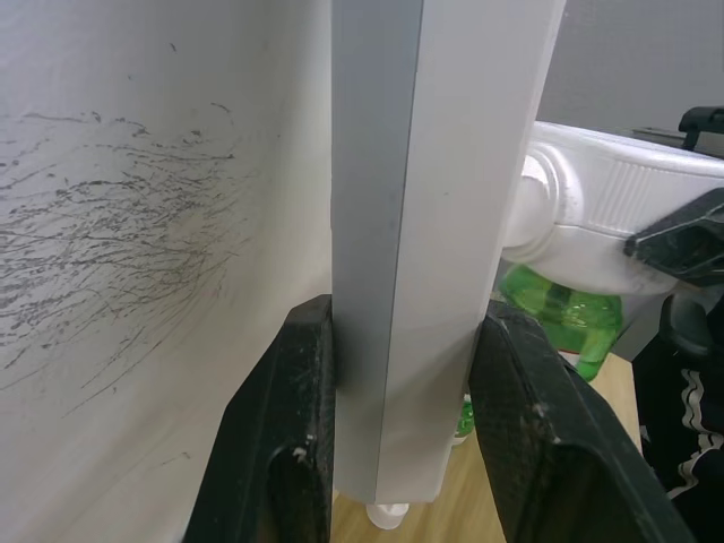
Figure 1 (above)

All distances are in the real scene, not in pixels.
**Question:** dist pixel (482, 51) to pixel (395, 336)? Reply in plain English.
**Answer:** Best guess: 4.7 centimetres.

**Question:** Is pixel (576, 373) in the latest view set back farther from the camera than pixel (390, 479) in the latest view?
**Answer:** No.

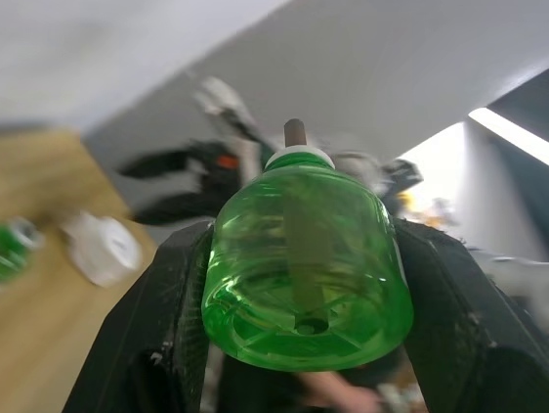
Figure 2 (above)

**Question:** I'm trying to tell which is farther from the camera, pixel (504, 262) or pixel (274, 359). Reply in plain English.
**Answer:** Pixel (504, 262) lies farther out.

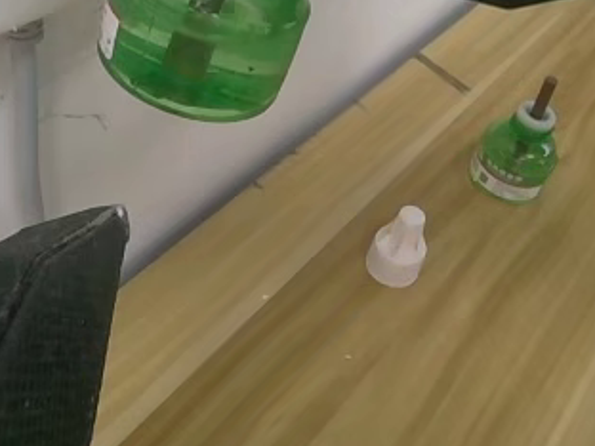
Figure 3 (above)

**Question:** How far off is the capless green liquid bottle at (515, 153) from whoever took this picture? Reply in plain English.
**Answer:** I'd say 38.6 centimetres.

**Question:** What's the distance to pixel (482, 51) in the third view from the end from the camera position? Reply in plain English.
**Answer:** Approximately 5.9 centimetres.

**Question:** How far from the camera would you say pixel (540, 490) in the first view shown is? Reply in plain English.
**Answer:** Roughly 6.2 centimetres from the viewpoint.

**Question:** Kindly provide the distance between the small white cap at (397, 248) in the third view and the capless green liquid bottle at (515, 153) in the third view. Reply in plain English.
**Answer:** They're about 9.3 centimetres apart.

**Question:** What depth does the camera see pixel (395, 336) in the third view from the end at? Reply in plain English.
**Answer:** That's 8.0 centimetres.

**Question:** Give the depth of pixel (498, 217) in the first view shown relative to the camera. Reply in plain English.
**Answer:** 7.0 centimetres from the camera.

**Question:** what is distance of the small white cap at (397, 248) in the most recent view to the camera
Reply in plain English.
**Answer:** Roughly 34.4 centimetres from the viewpoint.

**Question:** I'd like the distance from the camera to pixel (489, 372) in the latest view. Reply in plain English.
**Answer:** Pixel (489, 372) in the latest view sits about 33.4 centimetres away.

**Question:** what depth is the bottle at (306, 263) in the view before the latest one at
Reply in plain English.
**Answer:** Looks like 7.1 centimetres.

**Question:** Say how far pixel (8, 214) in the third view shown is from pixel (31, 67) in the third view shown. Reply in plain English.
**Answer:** I'd say 6.5 centimetres.

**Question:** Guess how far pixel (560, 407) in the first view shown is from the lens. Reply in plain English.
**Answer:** Maybe 6.2 centimetres.

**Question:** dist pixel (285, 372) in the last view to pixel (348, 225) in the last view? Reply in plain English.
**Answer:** I get 8.7 centimetres.

